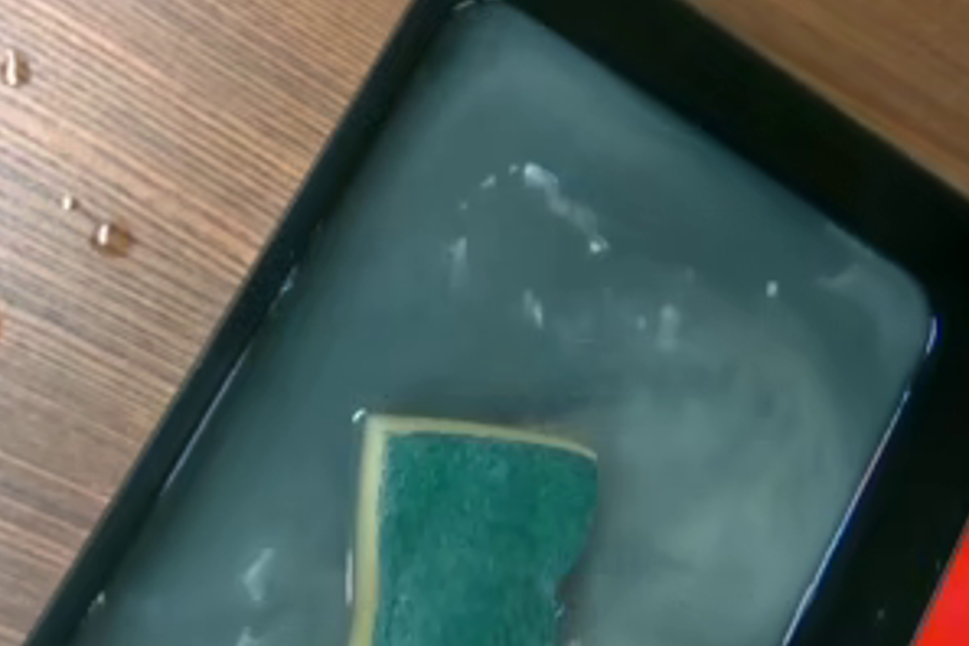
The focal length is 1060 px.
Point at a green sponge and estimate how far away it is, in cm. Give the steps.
Pixel: (474, 510)
Endpoints: (354, 613), (554, 639)
Span in the image = √((554 − 354)² + (639 − 613)²) = 202 px
Real span ≈ 4.8 cm
Distance from the camera = focal length × real span / span in the image = 1060 × 4.8 / 202 = 25.2 cm
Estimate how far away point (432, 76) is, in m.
0.28
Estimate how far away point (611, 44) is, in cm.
28.3
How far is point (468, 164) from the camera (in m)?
0.28
